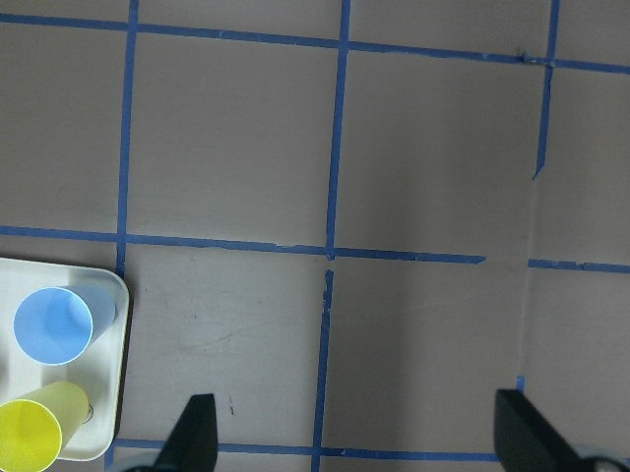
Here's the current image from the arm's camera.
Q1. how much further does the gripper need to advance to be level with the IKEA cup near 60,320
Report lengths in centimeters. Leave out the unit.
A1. 31.0

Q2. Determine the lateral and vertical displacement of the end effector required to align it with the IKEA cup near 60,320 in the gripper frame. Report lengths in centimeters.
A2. left: 28.1, down: 6.2

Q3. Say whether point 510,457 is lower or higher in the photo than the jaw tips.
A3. lower

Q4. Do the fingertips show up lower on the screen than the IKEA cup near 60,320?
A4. yes

